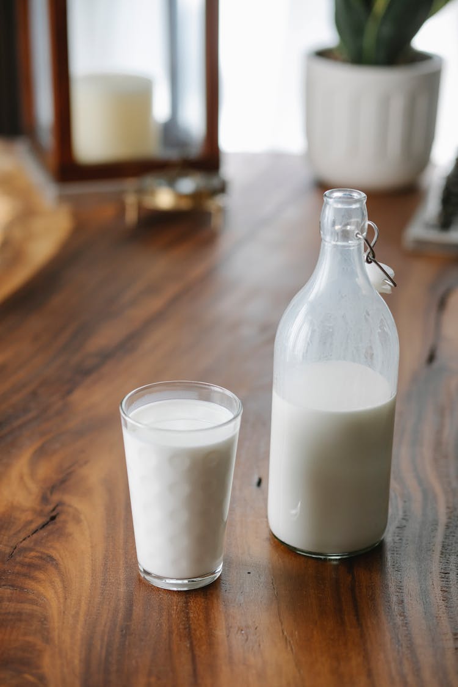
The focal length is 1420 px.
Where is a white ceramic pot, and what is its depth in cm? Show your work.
Location: (370, 121)
Edge pixels: (308, 147), (437, 93)
Size in pixels = sqrt((437 - 308)**2 + (147 - 93)**2) = 140 px
Physical size ~ 17.6 cm
Depth = focal length * physical size / size in pixels = 1420 * 17.6 / 140 = 178.5 cm
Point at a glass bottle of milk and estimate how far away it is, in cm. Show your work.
Location: (334, 397)
Edge pixels: (326, 557), (345, 189)
Size in pixels = sqrt((345 - 326)**2 + (557 - 189)**2) = 368 px
Physical size ~ 25.0 cm
Depth = focal length * physical size / size in pixels = 1420 * 25.0 / 368 = 96.5 cm
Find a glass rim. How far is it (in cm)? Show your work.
Location: (185, 385)
Edge pixels: (119, 407), (242, 404)
Size in pixels = sqrt((242 - 119)**2 + (407 - 404)**2) = 123 px
Physical size ~ 8.3 cm
Depth = focal length * physical size / size in pixels = 1420 * 8.3 / 123 = 95.8 cm
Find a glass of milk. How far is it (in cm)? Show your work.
Location: (180, 478)
Edge pixels: (180, 381), (180, 587)
Size in pixels = 587 - 381 = 206 px
Physical size ~ 13.7 cm
Depth = focal length * physical size / size in pixels = 1420 * 13.7 / 206 = 94.4 cm
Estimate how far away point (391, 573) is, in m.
0.984
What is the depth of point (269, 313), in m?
1.449
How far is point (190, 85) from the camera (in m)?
1.747
